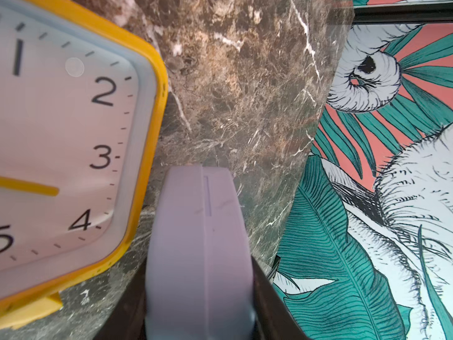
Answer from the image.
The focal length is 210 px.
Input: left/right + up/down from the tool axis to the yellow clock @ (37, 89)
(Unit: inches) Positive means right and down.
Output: -2.1, -2.9
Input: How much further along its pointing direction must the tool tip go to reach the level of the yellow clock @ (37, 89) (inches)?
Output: 0.3
